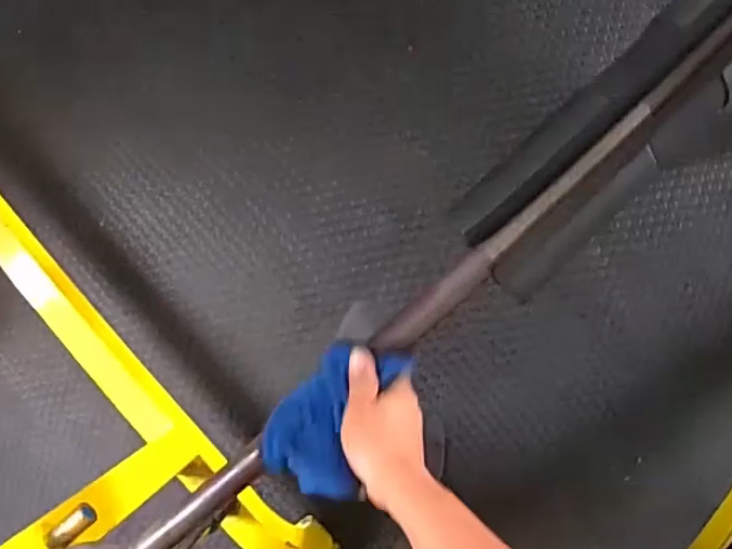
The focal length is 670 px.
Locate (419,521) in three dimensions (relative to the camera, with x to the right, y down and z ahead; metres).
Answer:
(0.042, 0.173, 0.452)

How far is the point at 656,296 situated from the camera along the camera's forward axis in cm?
108.7

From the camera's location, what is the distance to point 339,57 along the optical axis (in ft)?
3.714

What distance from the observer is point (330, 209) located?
1158mm

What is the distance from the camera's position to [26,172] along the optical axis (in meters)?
1.190

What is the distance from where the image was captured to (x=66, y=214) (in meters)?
1.194

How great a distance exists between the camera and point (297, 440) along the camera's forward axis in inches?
21.53

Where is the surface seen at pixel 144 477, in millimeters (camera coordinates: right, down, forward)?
(-296, 272, 832)

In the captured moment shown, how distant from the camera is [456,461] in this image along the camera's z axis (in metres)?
1.169

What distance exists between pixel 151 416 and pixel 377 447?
612mm

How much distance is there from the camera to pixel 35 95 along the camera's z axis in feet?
3.862

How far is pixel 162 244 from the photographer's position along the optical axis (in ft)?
3.853

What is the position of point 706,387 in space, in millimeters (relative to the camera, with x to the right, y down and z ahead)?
(630, 179, 1097)

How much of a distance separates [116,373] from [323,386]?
552mm
